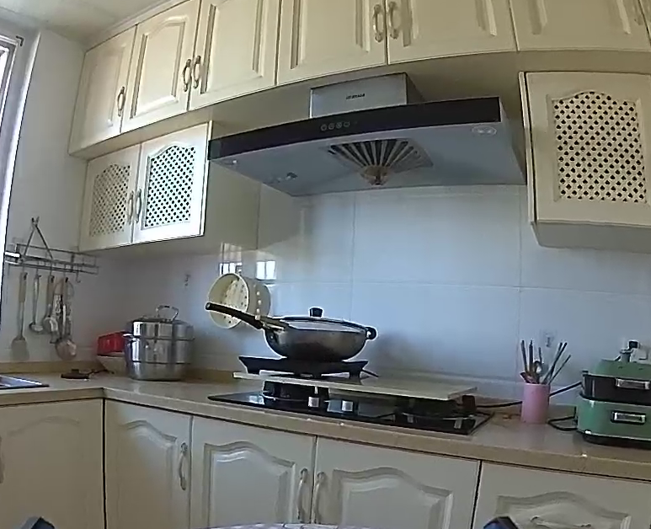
- need distance the spot at pixel (x=89, y=438) to the spot at pixel (x=563, y=317)
Measure in feet.
- ~5.2 feet
- Quick one: how much further out is the spot at pixel (x=181, y=219) than the spot at pixel (x=136, y=493)? Measure in feet.
- ~1.4 feet
- Along the viewing direction, how far away is the spot at pixel (x=8, y=279)? Measure in feet.
- ~6.1 feet
- What's the camera's distance to the spot at pixel (x=367, y=458)? Measure in feet.
- ~3.7 feet
- If you measured from the camera, would the spot at pixel (x=346, y=291) or the spot at pixel (x=563, y=317) be closer?
- The spot at pixel (x=563, y=317)
- Work out how far the spot at pixel (x=89, y=438) is from the camera's viewpoint. Measure in feet.
- ~4.9 feet
